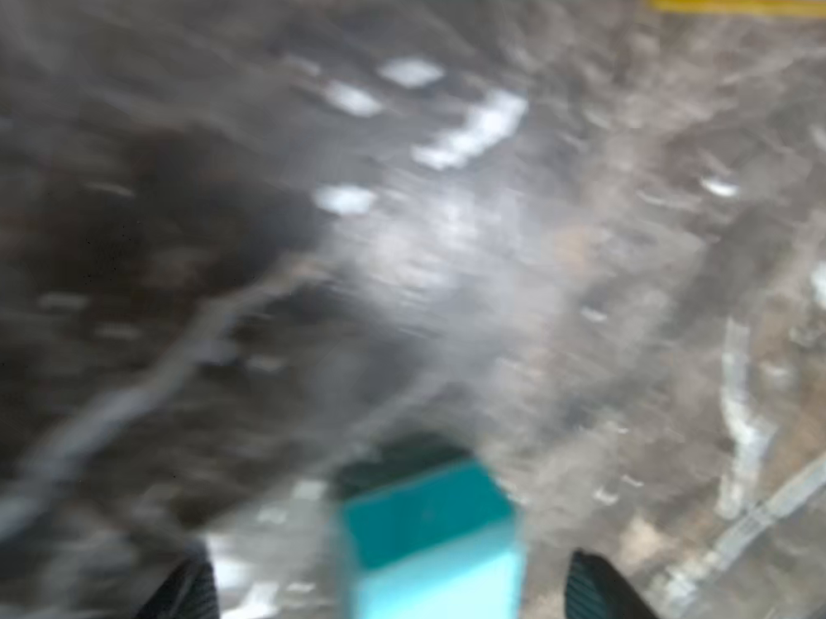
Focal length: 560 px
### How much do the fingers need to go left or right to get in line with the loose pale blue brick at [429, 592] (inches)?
0.3 to the right

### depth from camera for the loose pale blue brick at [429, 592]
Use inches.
3.6

